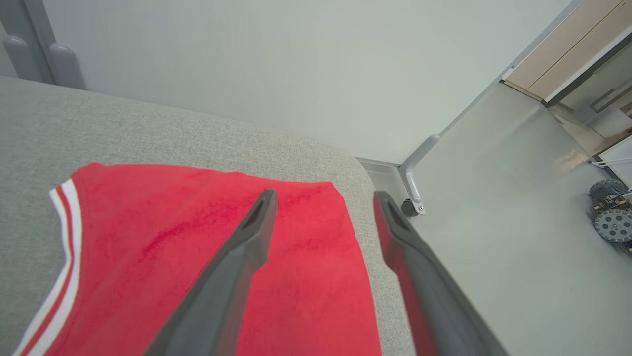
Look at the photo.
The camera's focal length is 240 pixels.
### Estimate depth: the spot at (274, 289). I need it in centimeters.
15.1 centimeters

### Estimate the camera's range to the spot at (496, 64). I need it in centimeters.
59.4 centimeters

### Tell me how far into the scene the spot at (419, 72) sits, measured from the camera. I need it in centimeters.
58.2 centimeters

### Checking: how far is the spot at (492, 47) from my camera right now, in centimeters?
55.6 centimeters

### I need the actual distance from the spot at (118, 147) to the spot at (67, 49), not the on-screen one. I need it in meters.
0.410 meters

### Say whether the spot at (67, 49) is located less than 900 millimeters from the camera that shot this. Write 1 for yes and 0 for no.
1

